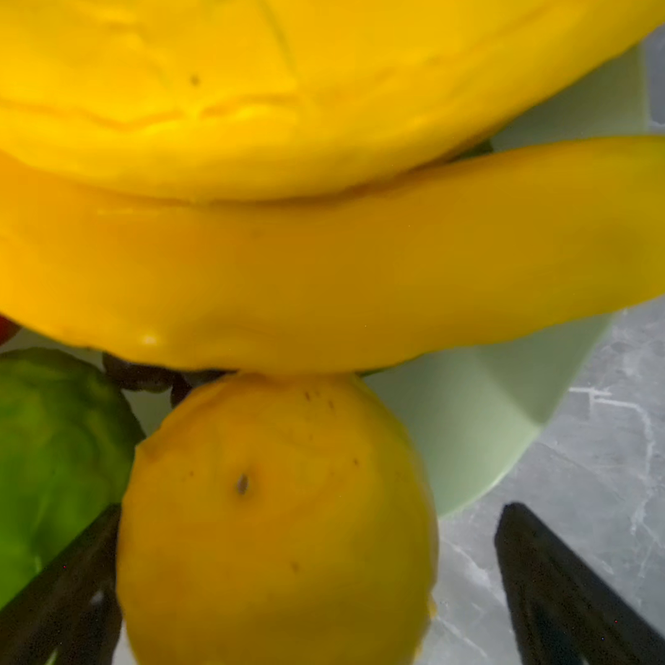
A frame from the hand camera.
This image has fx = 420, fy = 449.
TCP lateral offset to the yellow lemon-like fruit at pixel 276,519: 8 mm to the left
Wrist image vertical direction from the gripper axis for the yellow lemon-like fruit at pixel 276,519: up
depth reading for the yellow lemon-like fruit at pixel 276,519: 71 mm
